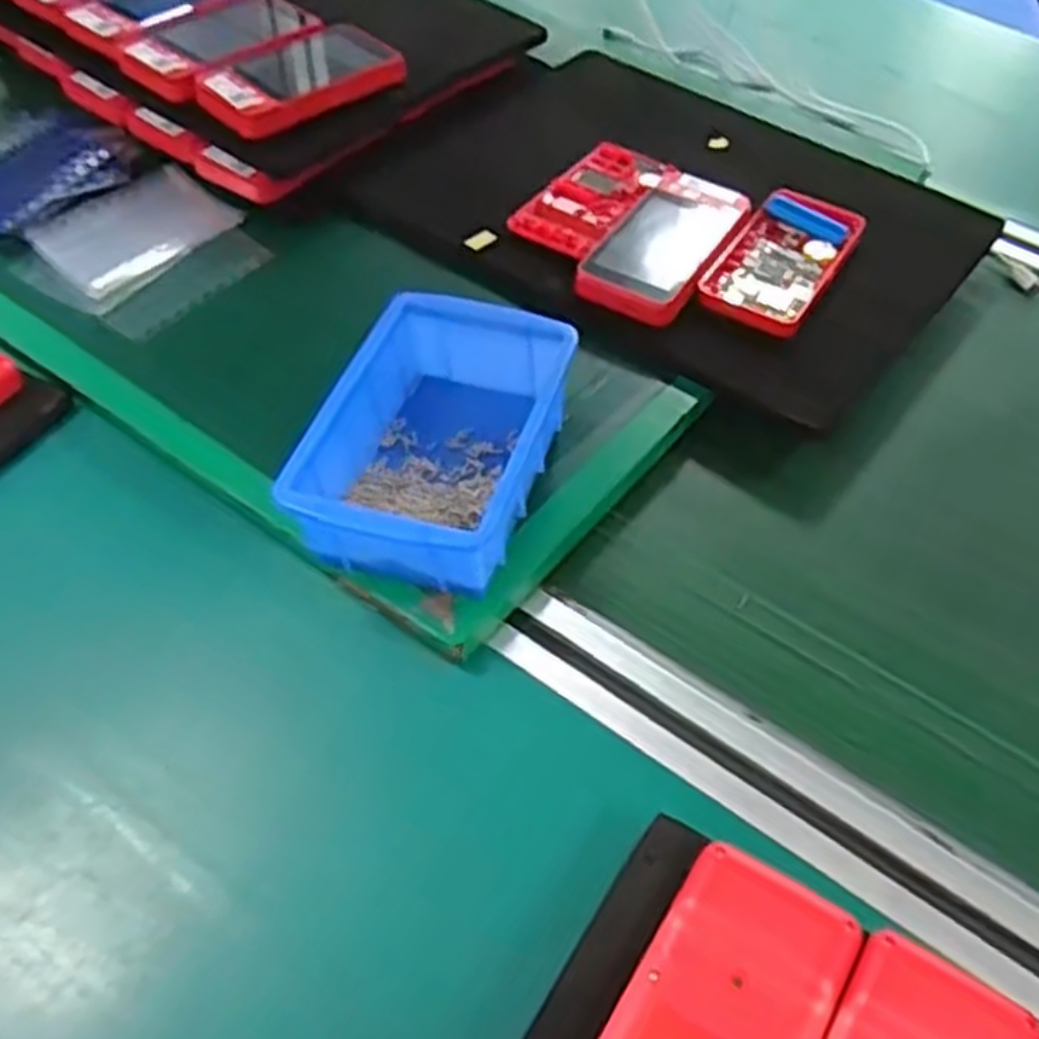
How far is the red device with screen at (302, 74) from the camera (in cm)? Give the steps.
Edge pixels: (211, 115), (387, 44)
Real size ≈ 11.9 cm
Size in the image = √((387 − 211)² + (115 − 44)²) = 190 px
Focal length ≈ 980 px
Depth = focal length × real size ÷ size in the image = 980 × 11.9 ÷ 190 = 61.4 cm
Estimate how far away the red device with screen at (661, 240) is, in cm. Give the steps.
Edge pixels: (710, 182), (613, 311)
Real size ≈ 9.8 cm
Size in the image = √((710 − 613)² + (311 − 182)²) = 161 px
Depth = focal length × real size ÷ size in the image = 980 × 9.8 ÷ 161 = 59.7 cm
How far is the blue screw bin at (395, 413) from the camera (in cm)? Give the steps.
Edge pixels: (484, 301), (368, 571)
Real size ≈ 14.2 cm
Size in the image = √((484 − 368)² + (571 − 301)²) = 294 px
Depth = focal length × real size ÷ size in the image = 980 × 14.2 ÷ 294 = 47.3 cm
